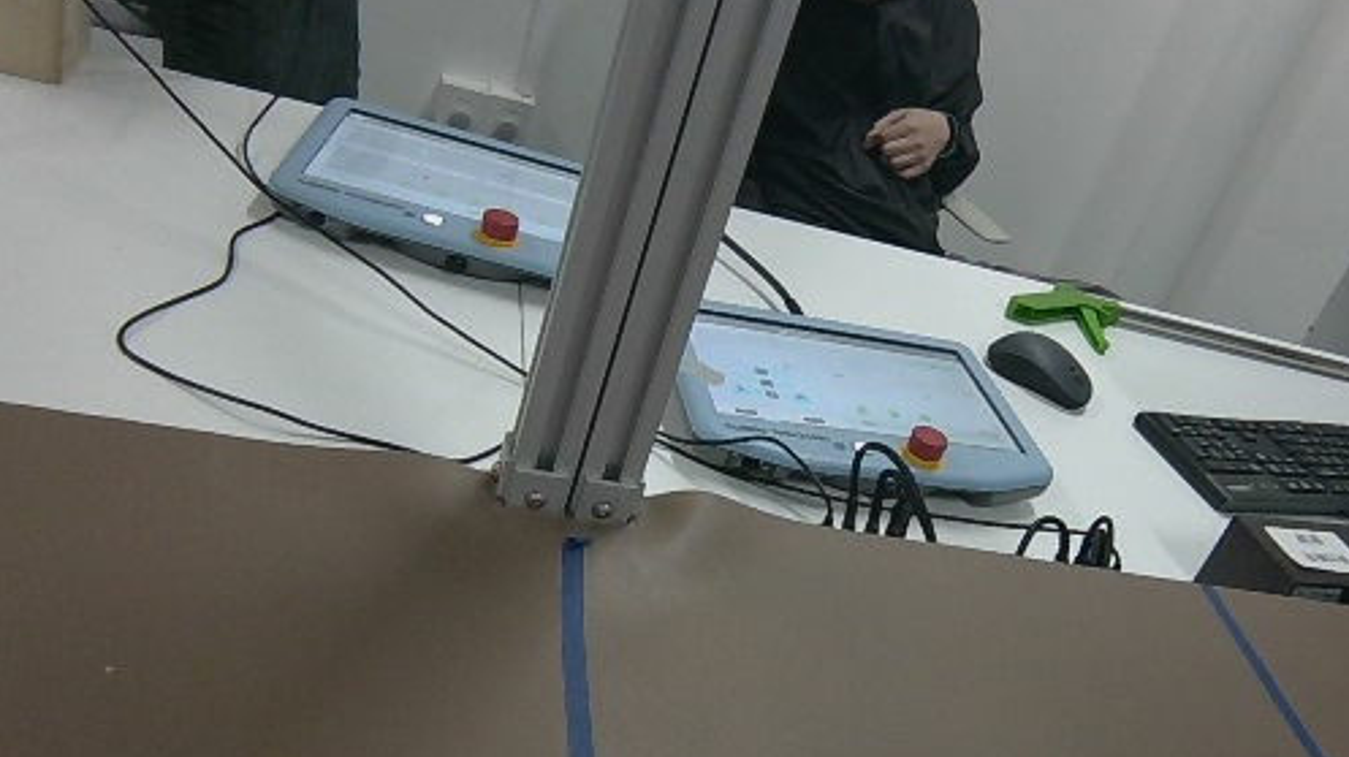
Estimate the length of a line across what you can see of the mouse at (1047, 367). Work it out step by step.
Physical size ≈ 10.4 cm
Edges: (995, 342), (1092, 390)
Apparent size = √((1092 − 995)² + (390 − 342)²) = 108 px
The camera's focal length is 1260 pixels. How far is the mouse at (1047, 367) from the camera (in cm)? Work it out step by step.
Distance = focal length × physical size ÷ apparent size = 1260 × 10.4 ÷ 108 = 121.3 cm
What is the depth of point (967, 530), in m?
0.94
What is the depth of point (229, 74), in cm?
122.6
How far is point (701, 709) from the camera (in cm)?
54.3
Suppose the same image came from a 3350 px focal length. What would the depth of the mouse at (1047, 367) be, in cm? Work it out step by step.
Distance = focal length × physical size ÷ apparent size = 3350 × 10.4 ÷ 108 = 322.6 cm
